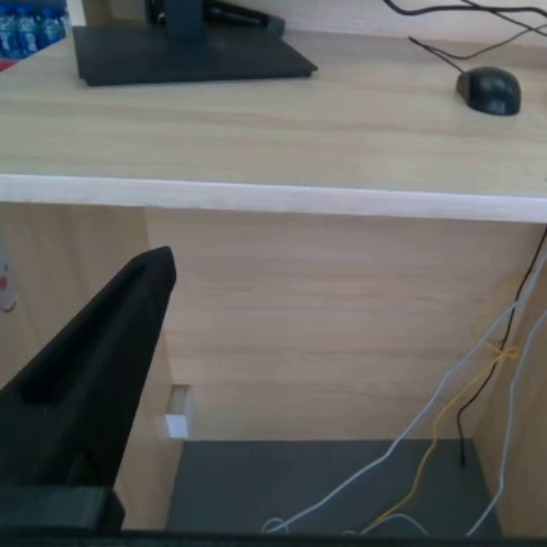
To reach where the black mouse sits, must the bottle move closer to the camera or farther from the camera?
closer

Direction check: does moving the bottle to the black mouse mean going left or right in the image?
right

Does the black mouse have a width above 10 cm? Reply YES or NO.
NO

